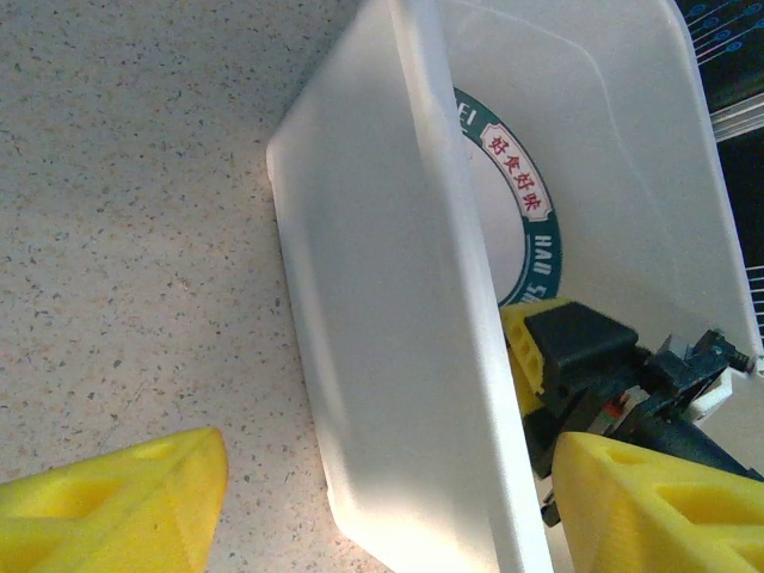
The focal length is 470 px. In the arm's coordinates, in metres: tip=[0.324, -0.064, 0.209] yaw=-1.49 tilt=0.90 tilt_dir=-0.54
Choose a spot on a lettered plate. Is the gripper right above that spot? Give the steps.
Lettered plate: at (519, 179)
Where the gripper would land: (175, 414)
Offset right in the picture ≈ 0.203 m
Offset up in the picture ≈ 0.162 m
Picture right, in the arm's axes = (cos(yaw), sin(yaw)) = (cos(-1.49), sin(-1.49)) = (0.081, -0.997)
Picture up, in the arm's axes = (-sin(yaw), cos(yaw)) = (0.997, 0.081)
Move = offset right * picture right + offset up * picture up = 0.203 * (0.081, -0.997) + 0.162 * (0.997, 0.081) = (0.178, -0.189) m
Target = tip + move = (0.324, -0.064) + (0.178, -0.189) = (0.502, -0.253) m
Length of the move = sqrt(0.178^2 + (-0.189)^2) = 0.260 m
Lined up (within 0.02 m)? 0.260 >= 0.02, so no
